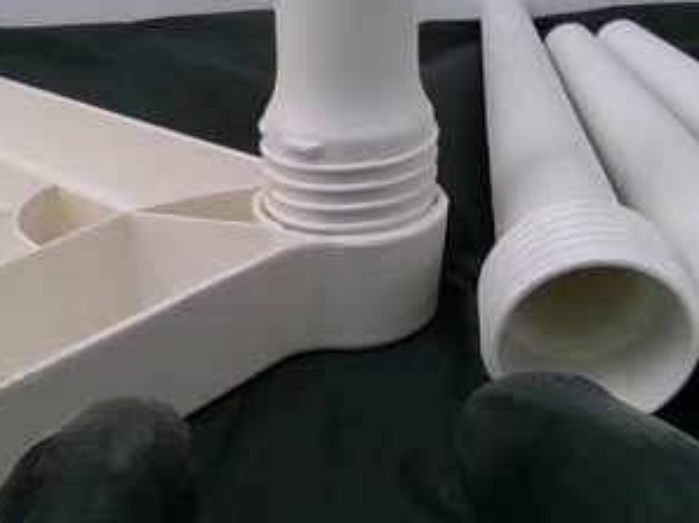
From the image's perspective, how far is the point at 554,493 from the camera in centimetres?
8.1

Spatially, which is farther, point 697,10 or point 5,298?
point 697,10

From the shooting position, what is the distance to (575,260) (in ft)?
0.673

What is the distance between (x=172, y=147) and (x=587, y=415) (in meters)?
0.226

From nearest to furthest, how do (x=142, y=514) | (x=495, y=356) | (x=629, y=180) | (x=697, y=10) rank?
(x=142, y=514) → (x=495, y=356) → (x=629, y=180) → (x=697, y=10)

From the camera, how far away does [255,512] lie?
0.638 feet

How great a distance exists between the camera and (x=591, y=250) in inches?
8.13

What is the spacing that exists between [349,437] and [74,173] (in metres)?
0.158

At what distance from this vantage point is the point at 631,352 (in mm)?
222

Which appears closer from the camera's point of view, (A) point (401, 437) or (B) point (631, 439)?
(B) point (631, 439)

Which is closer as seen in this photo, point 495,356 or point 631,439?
point 631,439

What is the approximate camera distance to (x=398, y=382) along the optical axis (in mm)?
237

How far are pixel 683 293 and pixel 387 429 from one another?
70 mm

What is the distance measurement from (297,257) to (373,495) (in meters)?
0.063

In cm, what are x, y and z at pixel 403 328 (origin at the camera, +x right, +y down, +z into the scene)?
(1.4, 1.8, 25.1)

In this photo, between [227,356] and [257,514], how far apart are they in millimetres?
44

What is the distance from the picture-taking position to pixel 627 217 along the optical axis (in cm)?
22.5

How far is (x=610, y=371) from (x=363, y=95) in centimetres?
8.7

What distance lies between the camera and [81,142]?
31.9 cm

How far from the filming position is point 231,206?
267mm

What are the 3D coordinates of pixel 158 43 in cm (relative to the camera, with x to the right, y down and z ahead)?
(-10.6, -12.0, 52.3)

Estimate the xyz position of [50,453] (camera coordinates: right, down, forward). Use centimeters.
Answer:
(-2.5, 1.6, 7.7)

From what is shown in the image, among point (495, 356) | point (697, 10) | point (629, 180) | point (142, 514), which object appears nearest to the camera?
point (142, 514)
